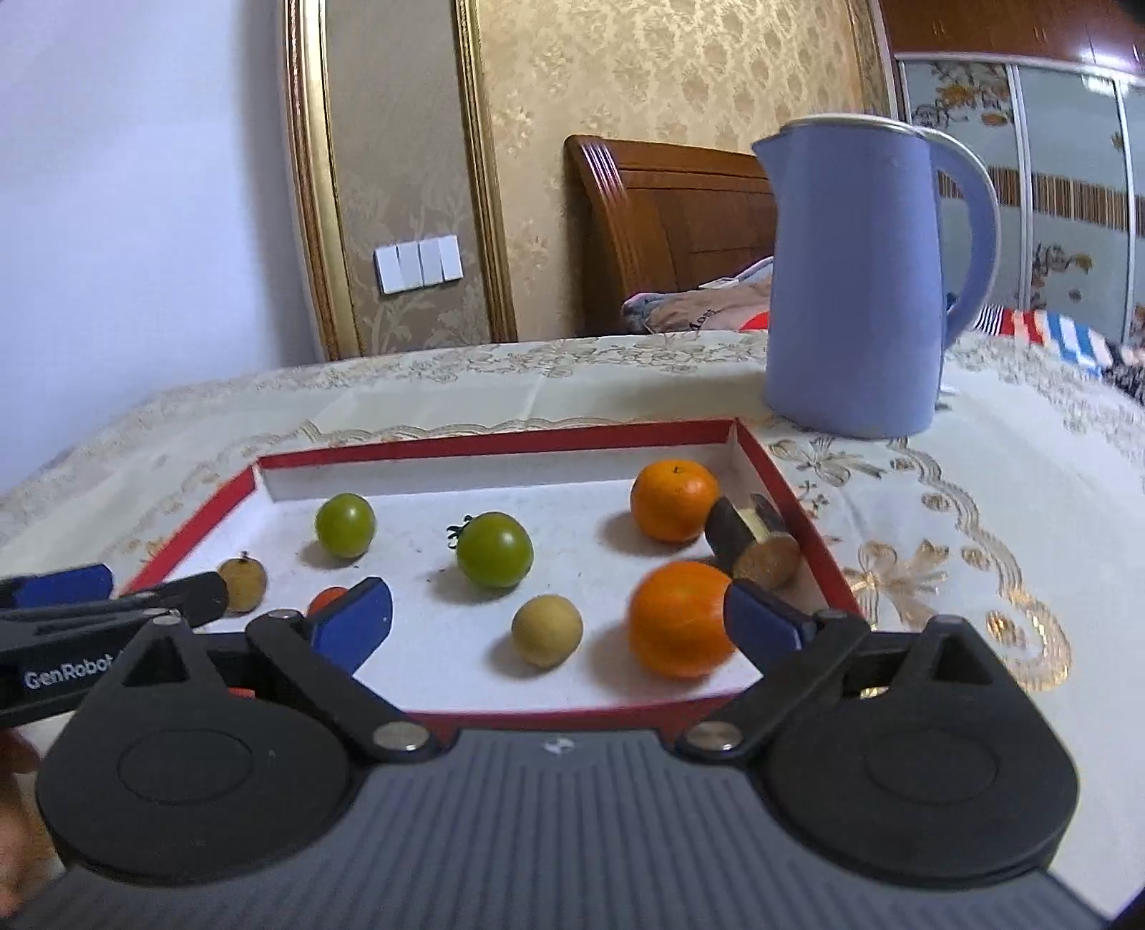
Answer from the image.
width of the tan round longan:
2.8 centimeters
depth of the tan round longan:
18.6 centimeters
the lilac plastic jug z-depth:
31.3 centimeters
